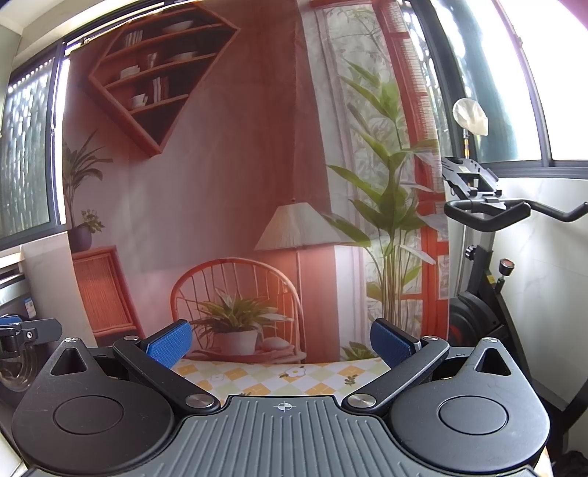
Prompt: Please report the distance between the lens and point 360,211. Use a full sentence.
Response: The photo places point 360,211 at a depth of 31 inches.

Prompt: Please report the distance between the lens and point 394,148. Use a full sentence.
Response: The photo places point 394,148 at a depth of 29 inches.

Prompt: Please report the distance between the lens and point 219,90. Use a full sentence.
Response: The photo places point 219,90 at a depth of 27 inches.

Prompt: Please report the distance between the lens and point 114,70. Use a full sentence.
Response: The photo places point 114,70 at a depth of 25 inches.

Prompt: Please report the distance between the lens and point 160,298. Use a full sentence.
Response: The photo places point 160,298 at a depth of 32 inches.

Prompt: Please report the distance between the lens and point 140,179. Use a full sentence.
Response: The photo places point 140,179 at a depth of 29 inches.

